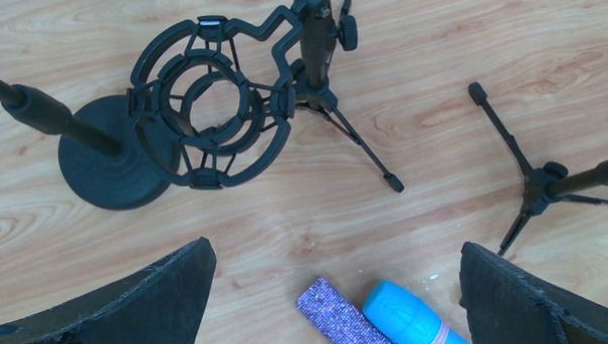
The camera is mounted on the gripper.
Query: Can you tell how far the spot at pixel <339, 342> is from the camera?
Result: 36.0 cm, roughly.
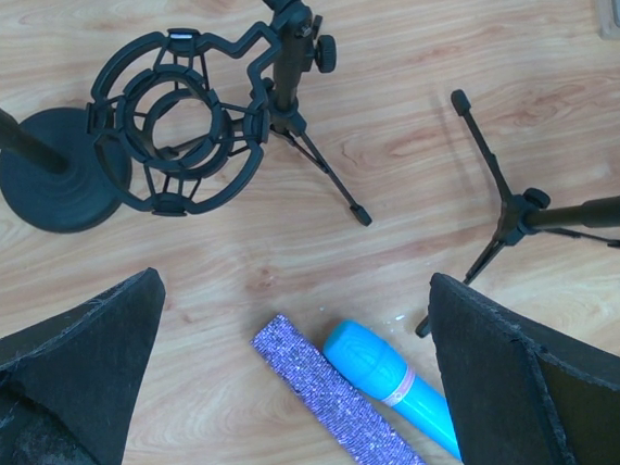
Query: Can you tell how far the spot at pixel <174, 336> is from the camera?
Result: 40.0 cm, roughly.
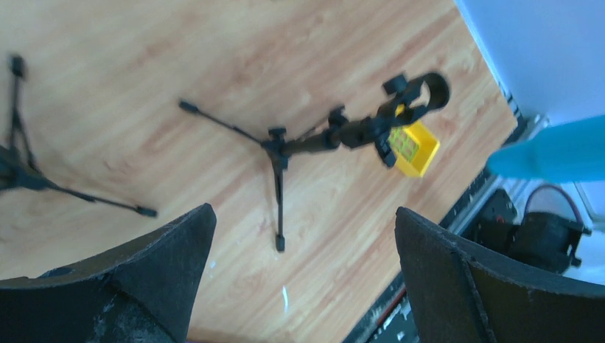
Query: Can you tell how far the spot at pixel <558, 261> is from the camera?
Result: 41.7 cm, roughly.
